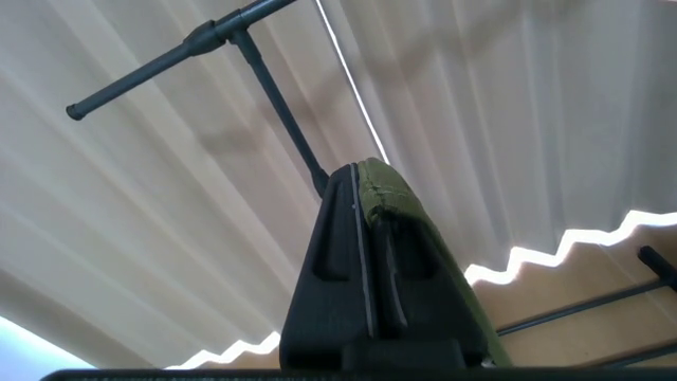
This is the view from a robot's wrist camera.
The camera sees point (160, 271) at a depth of 112 cm.
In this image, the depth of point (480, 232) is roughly 107 cm.
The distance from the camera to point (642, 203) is 106 cm.
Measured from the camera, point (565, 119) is 87 cm away.
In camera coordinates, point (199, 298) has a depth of 122 cm.
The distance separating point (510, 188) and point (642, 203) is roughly 45 cm.
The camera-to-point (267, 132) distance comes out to 82 cm.
